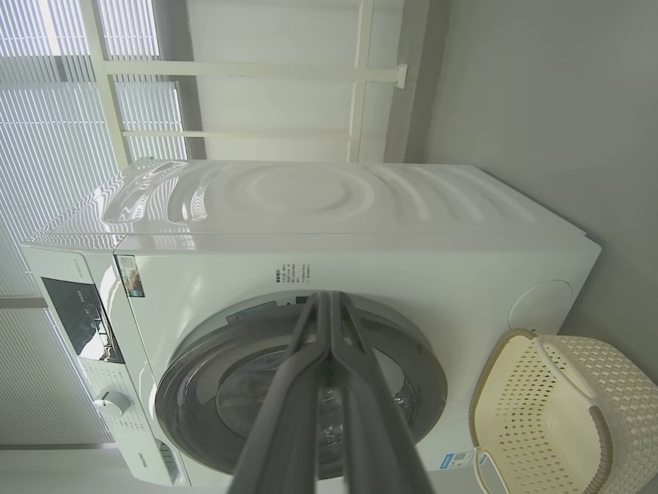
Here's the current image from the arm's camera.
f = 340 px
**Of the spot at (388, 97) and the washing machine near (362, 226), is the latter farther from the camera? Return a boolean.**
false

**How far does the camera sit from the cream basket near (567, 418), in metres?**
About 0.585 metres.

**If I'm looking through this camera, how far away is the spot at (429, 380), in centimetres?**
It's about 52.4 centimetres away.

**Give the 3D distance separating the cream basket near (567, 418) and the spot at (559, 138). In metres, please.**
About 0.513 metres, straight-line.

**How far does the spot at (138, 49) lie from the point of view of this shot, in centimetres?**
It's about 123.6 centimetres away.

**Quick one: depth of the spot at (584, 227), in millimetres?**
Approximately 576 millimetres.

